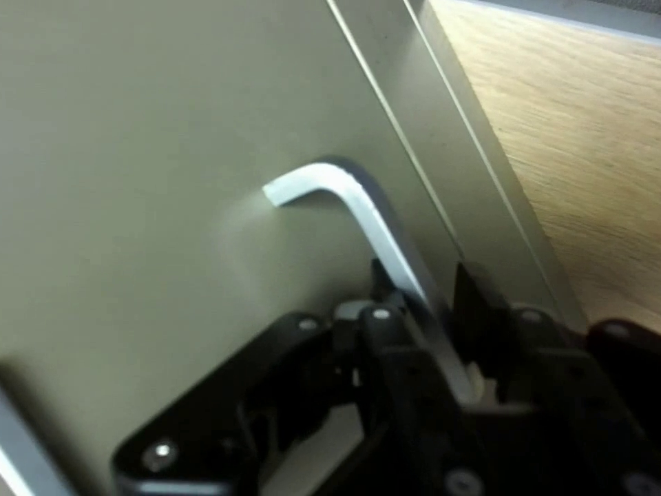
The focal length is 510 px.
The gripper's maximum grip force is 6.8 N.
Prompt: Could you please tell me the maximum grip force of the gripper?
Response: 6.8 N

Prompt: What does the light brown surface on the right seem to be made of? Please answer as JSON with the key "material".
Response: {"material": "wood"}

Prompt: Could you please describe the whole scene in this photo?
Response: A gripper at the bottom of the photo is holding a bent, silvery rod that looks like a hex key. Behind it is a smooth grey-green surface with raised or grooved lines along one side. A light brown surface can be seen at the upper right.

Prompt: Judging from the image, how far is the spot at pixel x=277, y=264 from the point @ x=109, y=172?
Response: Around 2 inches

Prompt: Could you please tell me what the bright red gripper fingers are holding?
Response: The gripper fingers are actually black, and they are holding a bent, silvery rod.

